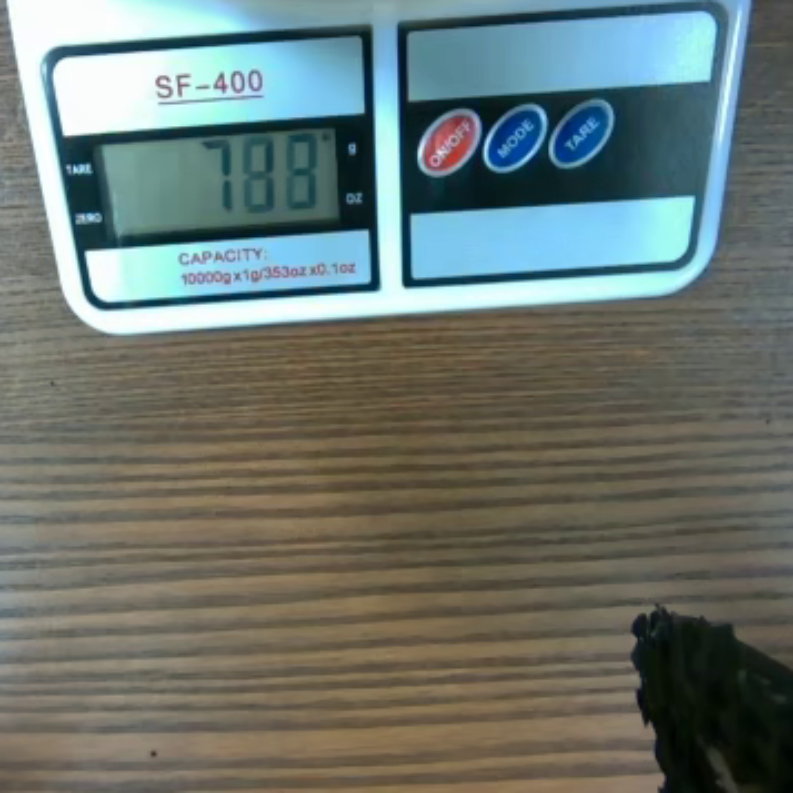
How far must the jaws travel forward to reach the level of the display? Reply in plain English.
9.1 centimetres forward.

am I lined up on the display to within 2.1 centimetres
No

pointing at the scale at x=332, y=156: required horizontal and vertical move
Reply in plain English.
Translate 0.3 centimetres to the right and 5.0 centimetres up.

